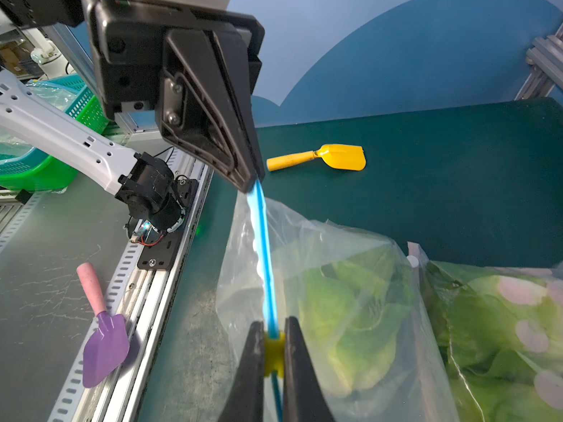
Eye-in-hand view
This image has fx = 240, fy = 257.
1. What is the true 3D distance from the yellow scoop @ [341, 158] to the yellow slider @ [273, 350] in mm? Reply in plain English.
approx 473 mm
2. Figure out the depth difference between point [105, 145] and the closer yellow slider @ [273, 350]
Answer in mm. Reply in plain English.
It's 261 mm farther away.
3. please estimate depth for the yellow scoop @ [341, 158]
Answer in mm. Reply in plain English.
Depth: 518 mm.
4. For this image, determine the depth of point [205, 279]. Answer in mm. Reply in plain English.
That's 429 mm.
5. What's the z-distance of point [337, 125] from the camera in mm? Reply in plain English.
It's roughly 606 mm from the lens.
6. closer to camera: point [39, 143] or point [203, 213]? Reply in plain English.
Point [39, 143], I think.
